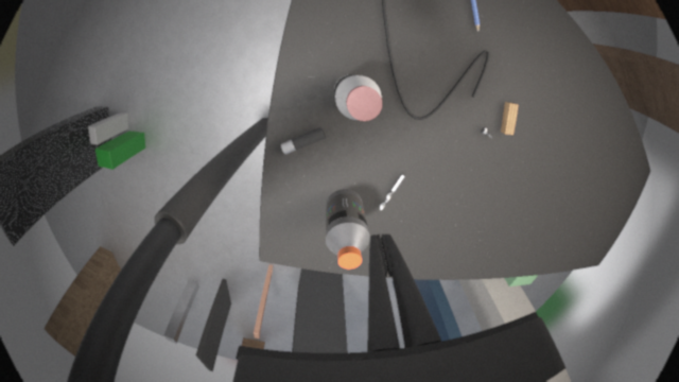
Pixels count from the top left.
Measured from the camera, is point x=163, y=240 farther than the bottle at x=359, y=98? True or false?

true

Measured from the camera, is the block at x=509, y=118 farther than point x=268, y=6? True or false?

false

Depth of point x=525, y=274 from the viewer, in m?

about 0.581 meters

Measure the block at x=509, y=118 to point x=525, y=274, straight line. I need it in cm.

about 61.3 centimeters

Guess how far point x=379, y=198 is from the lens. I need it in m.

about 0.396 meters

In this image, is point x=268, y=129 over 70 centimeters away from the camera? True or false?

false

